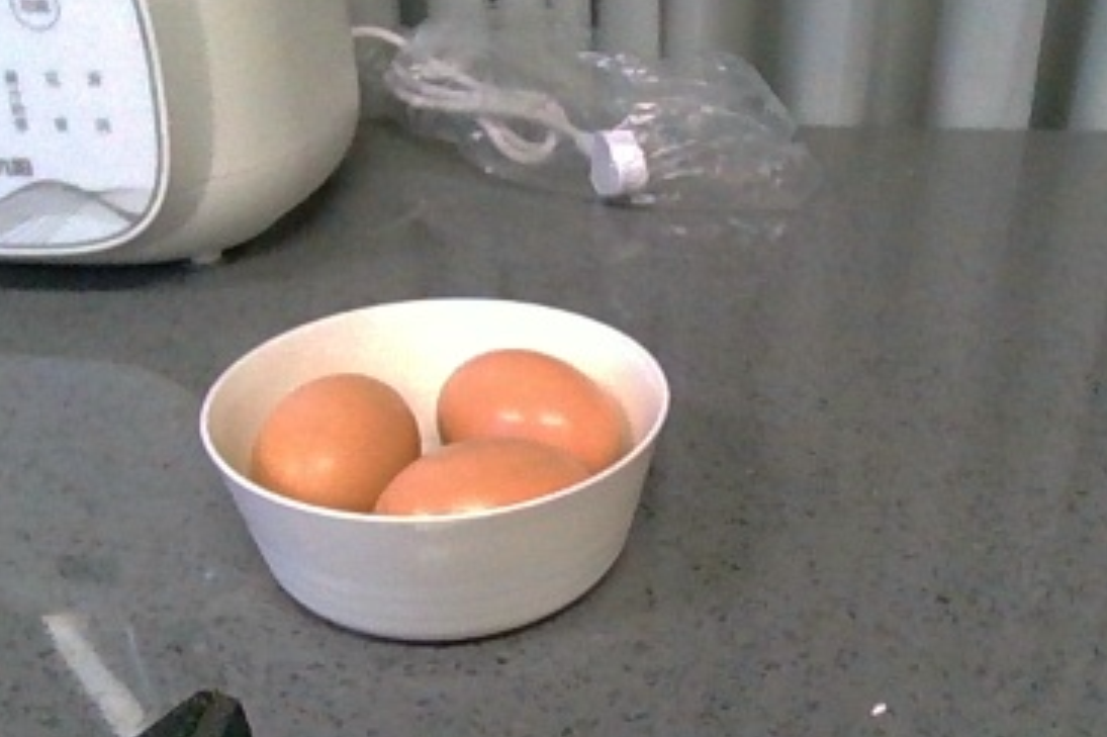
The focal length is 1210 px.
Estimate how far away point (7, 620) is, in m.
0.306
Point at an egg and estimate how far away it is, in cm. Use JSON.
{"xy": [511, 392], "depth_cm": 32.7}
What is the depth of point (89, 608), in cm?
31.0
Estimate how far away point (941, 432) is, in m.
0.395
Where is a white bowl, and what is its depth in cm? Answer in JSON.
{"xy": [429, 580], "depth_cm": 27.6}
